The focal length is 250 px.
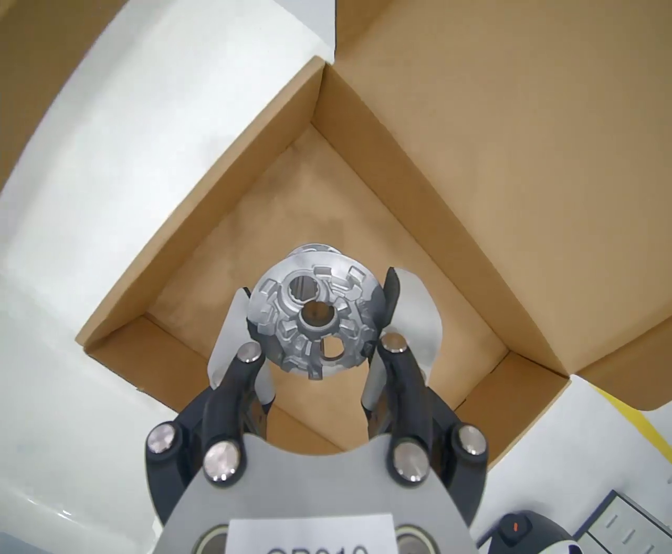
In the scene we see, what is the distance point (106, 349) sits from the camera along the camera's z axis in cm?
15.4

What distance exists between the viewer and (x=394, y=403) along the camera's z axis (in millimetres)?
70

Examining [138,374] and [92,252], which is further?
[92,252]

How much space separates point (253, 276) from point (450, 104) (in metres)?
0.181

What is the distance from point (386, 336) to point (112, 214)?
0.227 metres

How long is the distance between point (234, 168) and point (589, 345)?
1.037 ft

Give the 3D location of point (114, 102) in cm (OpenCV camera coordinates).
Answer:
(-16.0, -13.0, 17.5)

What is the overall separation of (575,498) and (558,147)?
2.369 meters

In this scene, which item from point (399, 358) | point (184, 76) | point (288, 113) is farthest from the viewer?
point (184, 76)

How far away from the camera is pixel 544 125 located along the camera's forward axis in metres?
0.132

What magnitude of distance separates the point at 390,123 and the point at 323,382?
0.732ft

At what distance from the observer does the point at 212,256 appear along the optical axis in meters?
0.204

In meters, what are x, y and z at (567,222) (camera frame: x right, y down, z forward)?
(0.164, -0.036, 0.163)

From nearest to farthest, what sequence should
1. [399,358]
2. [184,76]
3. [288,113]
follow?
[399,358] → [288,113] → [184,76]

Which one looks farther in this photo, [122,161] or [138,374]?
[122,161]

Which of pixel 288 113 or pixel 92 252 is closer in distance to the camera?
pixel 288 113

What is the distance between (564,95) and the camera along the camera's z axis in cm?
12.0

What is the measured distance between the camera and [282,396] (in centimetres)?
23.9

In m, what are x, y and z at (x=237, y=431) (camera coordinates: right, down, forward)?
(-0.023, 0.040, 0.063)

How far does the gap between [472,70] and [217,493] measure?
0.192 m

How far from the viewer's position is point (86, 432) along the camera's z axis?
22.2 centimetres

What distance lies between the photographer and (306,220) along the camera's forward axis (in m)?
0.213

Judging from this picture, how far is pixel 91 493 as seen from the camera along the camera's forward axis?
0.776 feet
